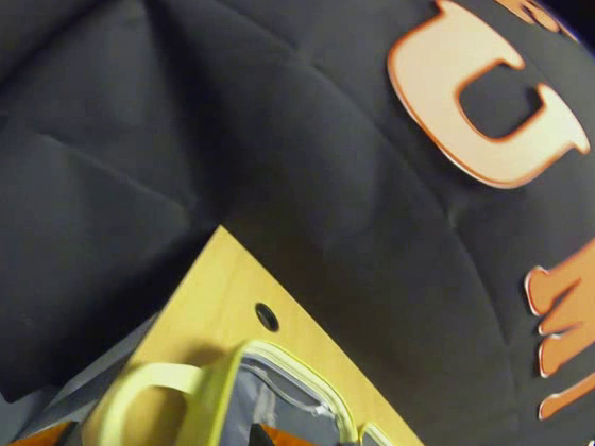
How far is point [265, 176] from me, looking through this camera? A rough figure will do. Roughly 58 centimetres.
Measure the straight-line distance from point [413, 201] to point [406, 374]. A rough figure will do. Roughly 45 centimetres.
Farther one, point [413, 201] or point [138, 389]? Point [413, 201].
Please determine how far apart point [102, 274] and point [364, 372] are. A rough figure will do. Roughly 64 centimetres.
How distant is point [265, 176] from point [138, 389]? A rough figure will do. Roughly 46 centimetres.
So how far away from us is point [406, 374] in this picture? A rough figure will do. Roughly 71 centimetres.
